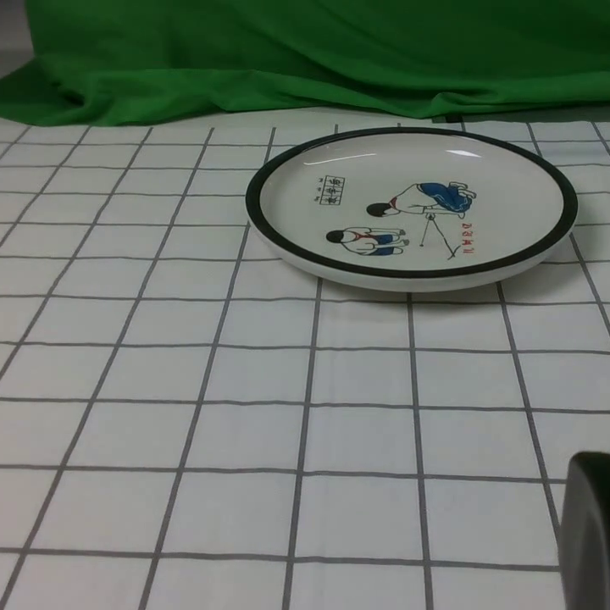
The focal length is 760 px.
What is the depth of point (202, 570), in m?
0.267
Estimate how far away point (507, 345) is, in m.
0.364
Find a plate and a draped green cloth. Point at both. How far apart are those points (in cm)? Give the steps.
Plate: at (398, 208), depth ≈ 46.3 cm
Draped green cloth: at (142, 60), depth ≈ 61.5 cm
Offset in the image plane ≈ 23.7 cm
Depth offset = 61.5 - 46.3 = 15.2 cm
Distance = sqrt(offset in the image plane^2 + depth offset^2) = sqrt(23.7^2 + 15.2^2) = 28.2 cm
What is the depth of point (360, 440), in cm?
31.5
